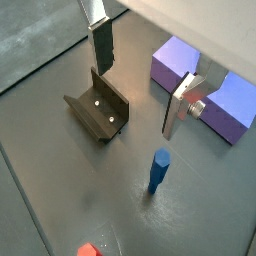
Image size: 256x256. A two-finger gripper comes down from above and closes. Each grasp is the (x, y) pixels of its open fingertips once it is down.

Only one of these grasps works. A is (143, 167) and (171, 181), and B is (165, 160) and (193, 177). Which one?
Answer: A

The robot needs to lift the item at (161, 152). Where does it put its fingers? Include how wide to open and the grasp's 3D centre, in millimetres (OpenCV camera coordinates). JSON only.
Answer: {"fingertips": [[145, 161], [172, 178]], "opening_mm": 43, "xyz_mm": [51, 47, 236]}

